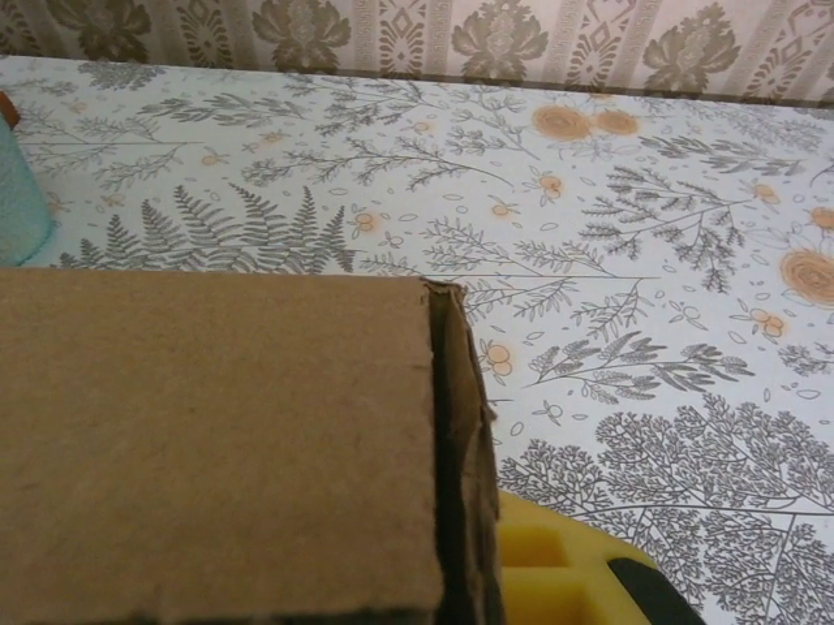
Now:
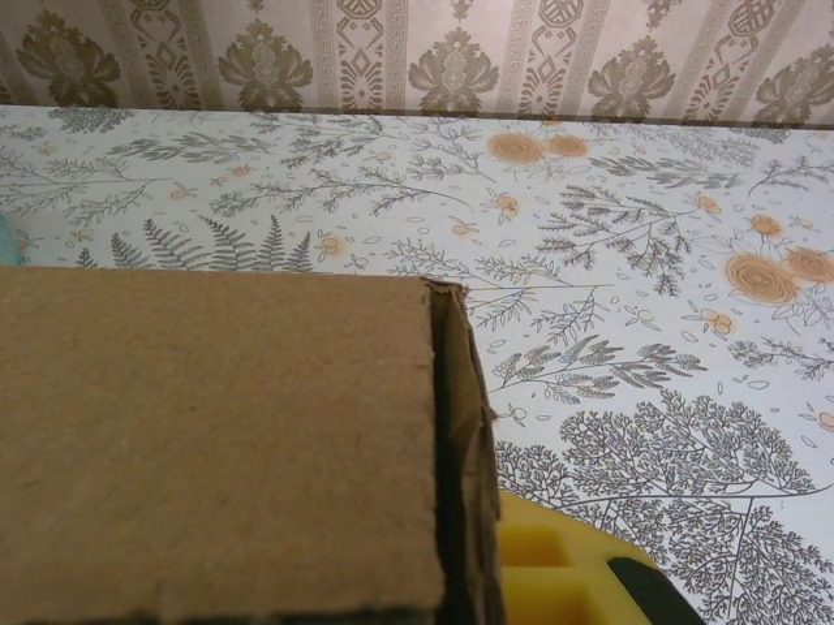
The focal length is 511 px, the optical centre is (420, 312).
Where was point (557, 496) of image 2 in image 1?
[590, 500]
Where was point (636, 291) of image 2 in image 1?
[683, 285]
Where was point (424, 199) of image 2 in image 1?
[463, 175]
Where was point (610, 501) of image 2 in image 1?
[645, 509]
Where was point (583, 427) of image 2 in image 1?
[620, 429]
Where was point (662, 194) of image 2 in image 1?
[716, 180]
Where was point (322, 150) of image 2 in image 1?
[358, 117]
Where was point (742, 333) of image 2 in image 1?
[794, 337]
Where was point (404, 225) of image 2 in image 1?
[442, 203]
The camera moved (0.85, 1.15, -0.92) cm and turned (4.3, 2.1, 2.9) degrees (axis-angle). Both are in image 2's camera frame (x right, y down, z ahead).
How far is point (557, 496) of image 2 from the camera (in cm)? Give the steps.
Same point in image 1: (590, 500)
Lens distortion: small
Corrected for the turn = (590, 500) rotated by (-4.3, -2.1, -2.9) degrees = (585, 534)
Disparity in y = 534 - 496 = 38 px
Pixels from centre = 534 - 312 = 222 px
Depth = (focal length * move down - pixels from centre * move ahead) / disparity = (511 * 1.15 - 222 * (-0.92)) / 38 = (587.65 - (-204.24)) / 38 = 791.89 / 38 = 20.8 cm
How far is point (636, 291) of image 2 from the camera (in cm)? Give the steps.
Same point in image 1: (683, 285)
Lens distortion: small
Corrected for the turn = (683, 285) rotated by (-4.3, -2.1, -2.9) degrees = (659, 311)
Disparity in x = 659 - 636 = 23 px
Pixels from centre = 659 - 420 = 239 px
Depth = (focal length * move right - pixels from centre * move ahead) / disparity = (511 * 0.85 - 239 * (-0.92)) / 23 = (434.35 - (-219.88)) / 23 = 654.23 / 23 = 28.4 cm
